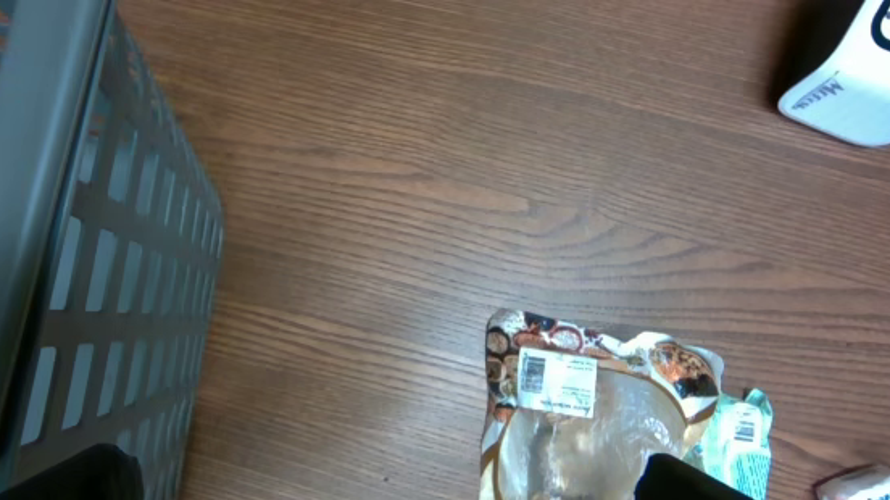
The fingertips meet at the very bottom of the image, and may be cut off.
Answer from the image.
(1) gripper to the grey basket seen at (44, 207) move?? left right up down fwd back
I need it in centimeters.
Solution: left 6.8, up 4.1 and forward 3.1
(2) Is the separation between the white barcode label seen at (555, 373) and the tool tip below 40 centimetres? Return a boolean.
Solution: true
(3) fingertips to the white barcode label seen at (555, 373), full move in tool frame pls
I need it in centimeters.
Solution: right 11.1, down 12.5 and forward 21.2
